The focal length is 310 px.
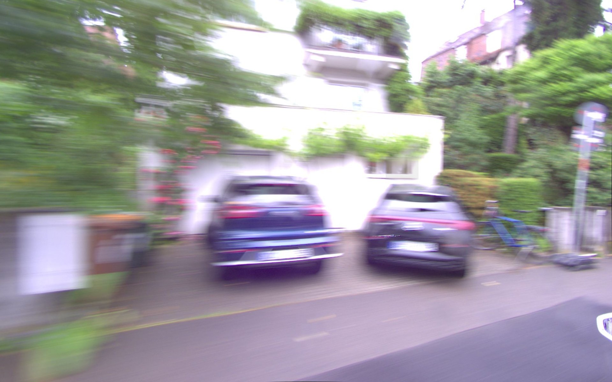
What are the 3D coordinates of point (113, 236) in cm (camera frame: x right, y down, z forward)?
(-238, 51, 384)

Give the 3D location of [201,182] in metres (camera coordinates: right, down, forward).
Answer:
(-2.91, -0.27, 8.54)

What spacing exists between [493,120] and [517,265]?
887 centimetres

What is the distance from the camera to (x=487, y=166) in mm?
11735

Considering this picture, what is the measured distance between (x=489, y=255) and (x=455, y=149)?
21.5 ft

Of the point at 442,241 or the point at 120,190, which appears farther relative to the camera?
the point at 120,190

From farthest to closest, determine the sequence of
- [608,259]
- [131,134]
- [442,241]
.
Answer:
[608,259]
[442,241]
[131,134]

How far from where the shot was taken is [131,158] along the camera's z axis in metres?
7.96

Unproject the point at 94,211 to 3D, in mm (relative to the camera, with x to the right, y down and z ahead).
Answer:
(-3454, 278, 5077)

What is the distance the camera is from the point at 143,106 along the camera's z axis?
3037 mm

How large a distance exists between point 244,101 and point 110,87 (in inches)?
47.9

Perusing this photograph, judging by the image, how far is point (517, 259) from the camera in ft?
21.0

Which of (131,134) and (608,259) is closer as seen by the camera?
(131,134)

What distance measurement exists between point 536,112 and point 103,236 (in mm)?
11180

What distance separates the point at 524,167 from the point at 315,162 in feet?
19.1

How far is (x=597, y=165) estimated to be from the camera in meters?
7.98

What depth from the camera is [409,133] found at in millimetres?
9309

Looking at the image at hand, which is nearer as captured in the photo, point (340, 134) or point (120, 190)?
point (120, 190)

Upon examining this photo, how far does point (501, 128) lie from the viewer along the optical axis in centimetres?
1277

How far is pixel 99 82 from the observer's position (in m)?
3.00

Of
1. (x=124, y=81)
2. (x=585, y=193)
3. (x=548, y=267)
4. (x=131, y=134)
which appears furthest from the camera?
(x=585, y=193)

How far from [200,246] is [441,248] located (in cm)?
516

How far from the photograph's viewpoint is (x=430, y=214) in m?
4.59
